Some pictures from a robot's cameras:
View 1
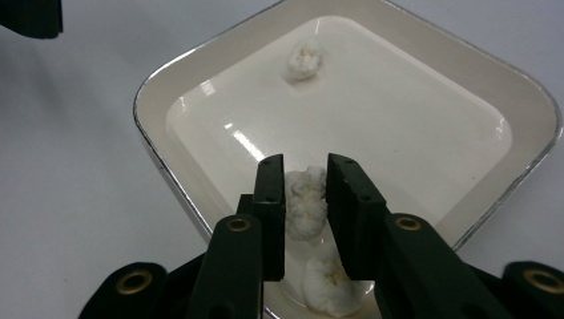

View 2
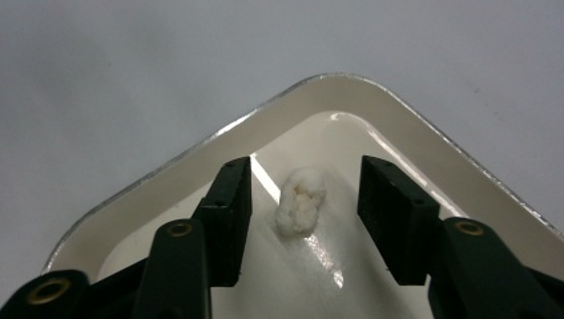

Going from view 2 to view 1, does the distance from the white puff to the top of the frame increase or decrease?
decrease
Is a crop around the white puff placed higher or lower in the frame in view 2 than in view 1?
lower
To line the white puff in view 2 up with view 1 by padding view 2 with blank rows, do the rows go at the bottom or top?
bottom
